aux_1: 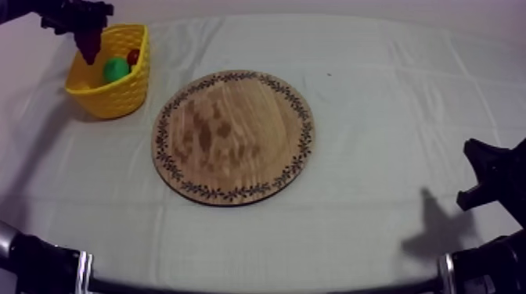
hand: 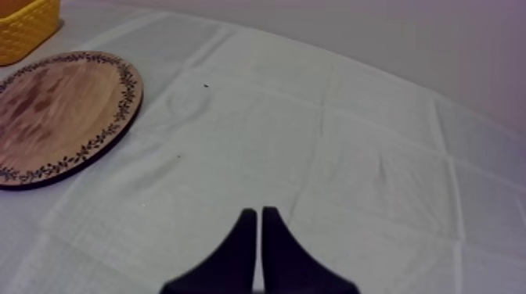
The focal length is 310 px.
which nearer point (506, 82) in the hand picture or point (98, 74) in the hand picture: point (98, 74) in the hand picture
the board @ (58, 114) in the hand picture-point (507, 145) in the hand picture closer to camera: the board @ (58, 114) in the hand picture
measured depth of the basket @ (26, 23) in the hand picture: 36 cm
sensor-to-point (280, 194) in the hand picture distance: 32 cm
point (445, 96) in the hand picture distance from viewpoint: 58 cm
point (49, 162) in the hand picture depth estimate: 27 cm
